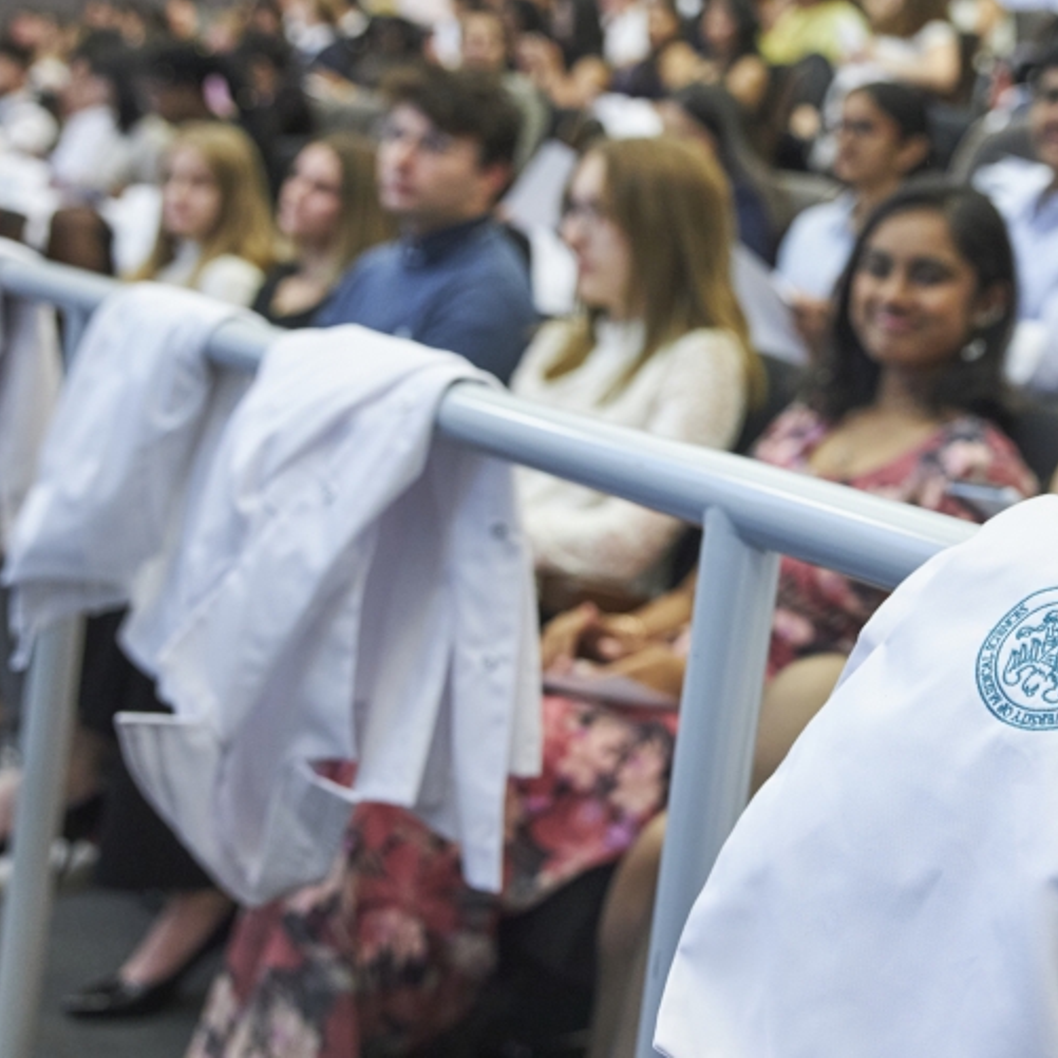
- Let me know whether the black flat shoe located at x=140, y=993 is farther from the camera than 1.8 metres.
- Yes.
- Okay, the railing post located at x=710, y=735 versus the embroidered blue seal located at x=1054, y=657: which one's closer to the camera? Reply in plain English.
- It's the embroidered blue seal.
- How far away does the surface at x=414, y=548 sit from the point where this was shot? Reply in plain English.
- Close to 2.22 metres.
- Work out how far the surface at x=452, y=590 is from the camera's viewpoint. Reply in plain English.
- Looks like 2.17 metres.
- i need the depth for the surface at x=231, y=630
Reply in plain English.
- 2.22 metres.
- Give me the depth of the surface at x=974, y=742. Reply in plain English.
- Its depth is about 1.58 metres.
